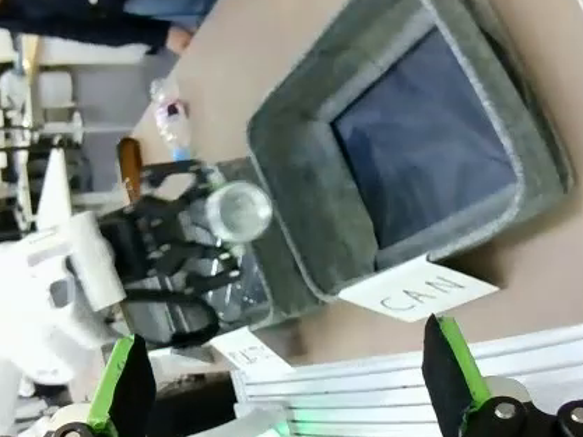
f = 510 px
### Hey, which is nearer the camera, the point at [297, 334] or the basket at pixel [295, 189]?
The basket at pixel [295, 189].

